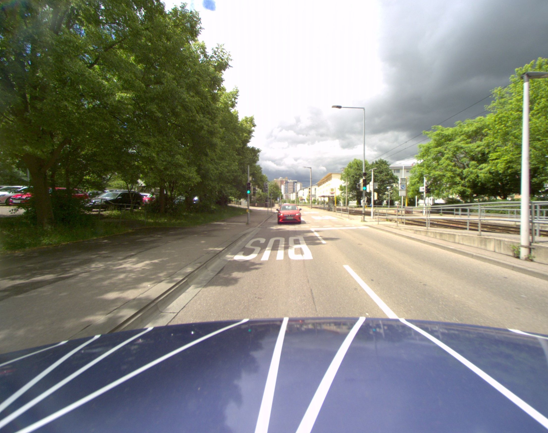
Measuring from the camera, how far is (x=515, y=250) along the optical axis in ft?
16.7

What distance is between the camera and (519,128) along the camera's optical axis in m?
16.0

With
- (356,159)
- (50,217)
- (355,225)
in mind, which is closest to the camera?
(50,217)

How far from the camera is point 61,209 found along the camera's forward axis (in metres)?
10.6

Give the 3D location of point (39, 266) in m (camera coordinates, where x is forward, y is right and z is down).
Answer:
(5.85, -5.63, 1.20)

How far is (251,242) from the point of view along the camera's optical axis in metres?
9.90

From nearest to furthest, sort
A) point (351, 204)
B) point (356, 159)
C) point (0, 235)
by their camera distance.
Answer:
point (0, 235) < point (356, 159) < point (351, 204)

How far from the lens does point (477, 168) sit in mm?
20783

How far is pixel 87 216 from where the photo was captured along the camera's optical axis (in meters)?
10.6

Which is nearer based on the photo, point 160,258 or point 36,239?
point 160,258

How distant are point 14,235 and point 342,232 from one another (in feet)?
44.4

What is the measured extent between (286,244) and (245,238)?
7.60ft

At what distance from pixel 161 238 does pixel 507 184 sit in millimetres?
33050

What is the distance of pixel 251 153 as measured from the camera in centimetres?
2568

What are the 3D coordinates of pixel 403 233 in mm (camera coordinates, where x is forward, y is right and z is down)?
(9934, 5886, 775)

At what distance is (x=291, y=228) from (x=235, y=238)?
6.52 metres

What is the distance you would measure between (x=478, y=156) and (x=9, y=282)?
34893 millimetres

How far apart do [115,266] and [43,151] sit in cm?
390

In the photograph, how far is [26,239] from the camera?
8267mm

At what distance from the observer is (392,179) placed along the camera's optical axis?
50957 millimetres

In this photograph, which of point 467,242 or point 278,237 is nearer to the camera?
point 467,242

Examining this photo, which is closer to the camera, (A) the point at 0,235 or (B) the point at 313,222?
(A) the point at 0,235

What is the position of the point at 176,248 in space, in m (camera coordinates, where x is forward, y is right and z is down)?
(7.93, -3.28, 1.05)
